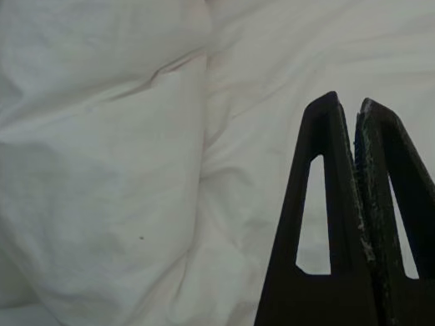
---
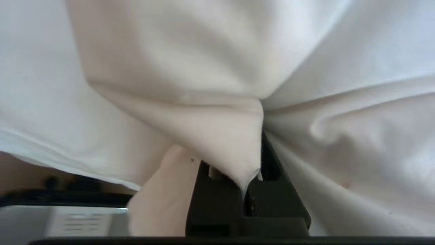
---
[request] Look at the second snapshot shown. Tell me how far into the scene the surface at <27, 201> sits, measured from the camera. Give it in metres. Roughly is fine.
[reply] 0.42 m
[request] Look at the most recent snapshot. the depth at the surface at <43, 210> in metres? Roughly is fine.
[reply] 0.41 m
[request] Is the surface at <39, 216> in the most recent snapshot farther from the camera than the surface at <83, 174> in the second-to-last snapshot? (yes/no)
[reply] yes
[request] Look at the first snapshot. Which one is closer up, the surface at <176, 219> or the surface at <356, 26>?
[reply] the surface at <176, 219>
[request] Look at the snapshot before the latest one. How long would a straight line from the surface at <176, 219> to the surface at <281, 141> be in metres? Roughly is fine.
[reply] 0.10 m
